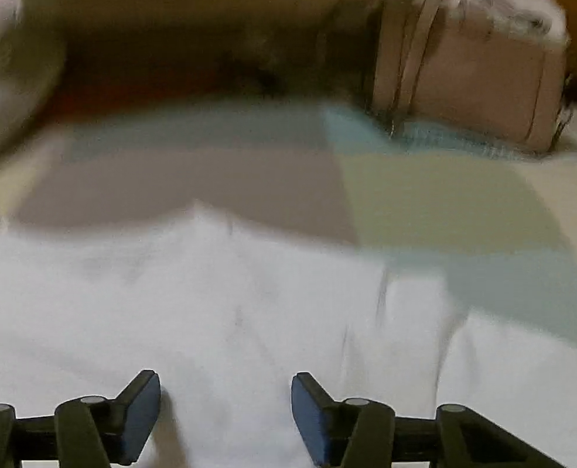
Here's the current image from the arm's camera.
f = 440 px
Which one's nearer, pixel (565, 230) or pixel (403, 391)? Return JSON.
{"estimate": "pixel (403, 391)"}
Which one's nearer, pixel (477, 23) or pixel (152, 249)? Return JSON.
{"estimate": "pixel (152, 249)"}
Which one's nearer, pixel (40, 151) or pixel (239, 205)? Return JSON.
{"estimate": "pixel (239, 205)"}
